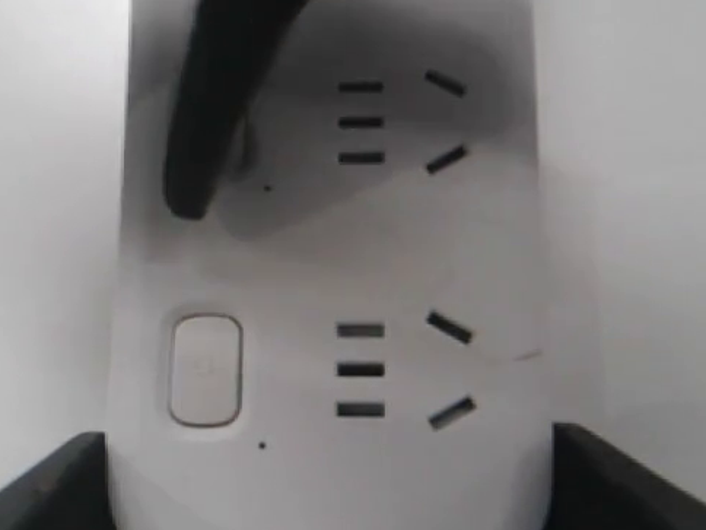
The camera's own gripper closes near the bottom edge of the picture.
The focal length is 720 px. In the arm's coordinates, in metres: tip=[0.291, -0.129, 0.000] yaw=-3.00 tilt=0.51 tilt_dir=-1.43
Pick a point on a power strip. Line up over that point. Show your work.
Power strip: pixel (323, 505)
Spot straight below the gripper: (329, 509)
Gap right in the image ≈ -0.002 m
Gap up in the image ≈ 0.001 m
Image right, in the arm's axes = (cos(yaw), sin(yaw)) = (cos(-3.00), sin(-3.00)) = (-0.990, -0.141)
Image up, in the arm's axes = (-sin(yaw), cos(yaw)) = (0.141, -0.990)
Move = gap right * image right + gap up * image up = -0.002 * (-0.990, -0.141) + 0.001 * (0.141, -0.990) = (0.002, -0.001) m
Target = tip + move = (0.291, -0.129) + (0.002, -0.001) = (0.293, -0.130) m
Length of the move = sqrt(0.002^2 + (-0.001)^2) = 0.002 m
Lined up already (within 0.02 m)? 0.002 < 0.02, so yes
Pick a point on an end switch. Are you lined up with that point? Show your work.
End switch: pixel (206, 370)
Spot straight below the gripper: (329, 509)
Gap right in the image ≈ -0.020 m
Gap up in the image ≈ 0.022 m
Image right, in the arm's axes = (cos(yaw), sin(yaw)) = (cos(-3.00), sin(-3.00)) = (-0.990, -0.141)
Image up, in the arm's axes = (-sin(yaw), cos(yaw)) = (0.141, -0.990)
Move = gap right * image right + gap up * image up = -0.020 * (-0.990, -0.141) + 0.022 * (0.141, -0.990) = (0.023, -0.019) m
Target = tip + move = (0.291, -0.129) + (0.023, -0.019) = (0.314, -0.148) m
Length of the move = sqrt(0.023^2 + (-0.019)^2) = 0.030 m
Lined up (within 0.02 m)? 0.030 >= 0.02, so no
